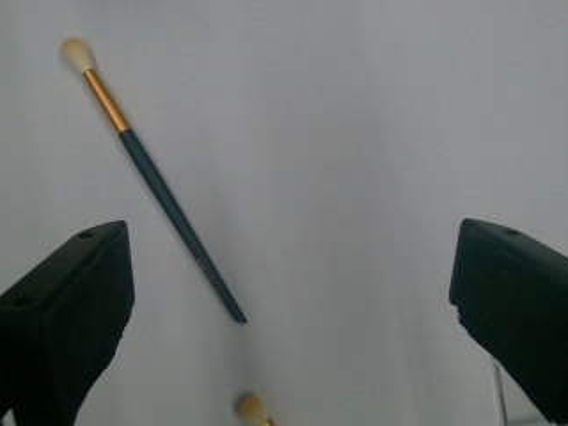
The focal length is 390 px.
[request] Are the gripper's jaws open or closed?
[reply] The gripper is open, with a wide gap between its two dark fingers.
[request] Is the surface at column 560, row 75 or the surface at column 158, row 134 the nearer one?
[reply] The surface at column 158, row 134.
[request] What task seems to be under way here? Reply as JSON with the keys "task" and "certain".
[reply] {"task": "possibly picking up or sorting makeup brushes", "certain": false}
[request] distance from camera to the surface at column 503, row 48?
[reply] Around 23.2 centimetres.
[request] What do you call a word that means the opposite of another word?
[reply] A word that means the opposite of another is called an antonym.
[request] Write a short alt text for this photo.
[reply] Robot gripper above a pale surface
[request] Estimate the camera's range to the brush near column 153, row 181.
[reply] Around 18.2 centimetres.
